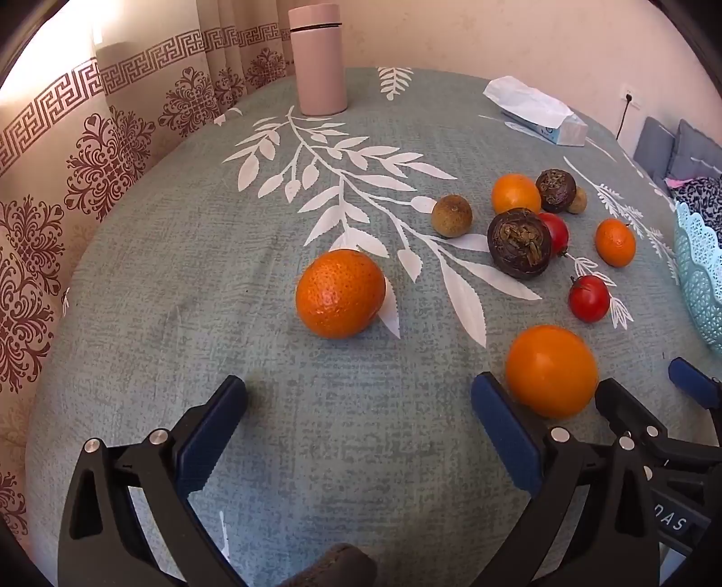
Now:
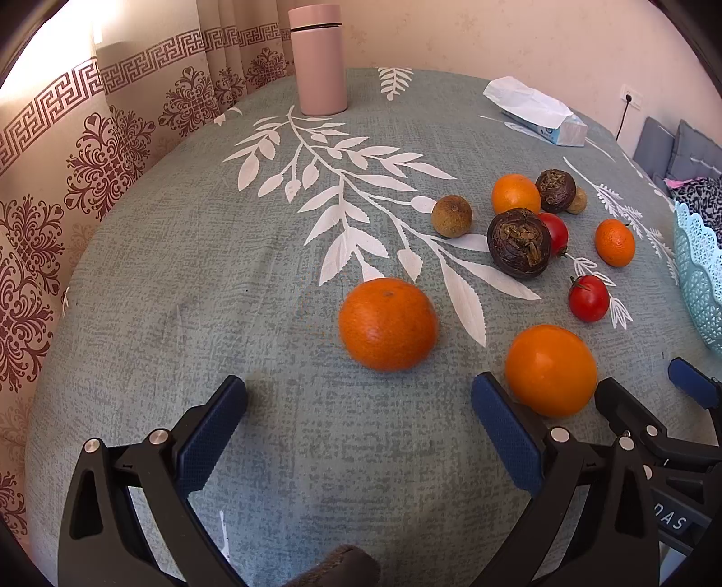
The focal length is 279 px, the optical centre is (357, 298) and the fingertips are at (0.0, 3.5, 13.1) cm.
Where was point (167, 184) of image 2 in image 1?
[167, 185]
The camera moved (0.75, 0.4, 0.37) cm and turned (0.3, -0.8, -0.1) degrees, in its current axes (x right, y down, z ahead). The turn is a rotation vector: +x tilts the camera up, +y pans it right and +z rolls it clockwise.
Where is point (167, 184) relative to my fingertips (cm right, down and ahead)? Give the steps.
Same point in image 1: (167, 185)
Lens distortion: too large to triangulate
Depth by eye ≈ 19.8 cm
Right of the camera ≈ -17.6 cm
Down from the camera ≈ -10.5 cm
From the fingertips = (right, down, depth) − fingertips = (-17.6, -10.5, 19.8) − (0.0, 3.5, 13.1) = (-17.6, -14.0, 6.7) cm
Between the fingers? no
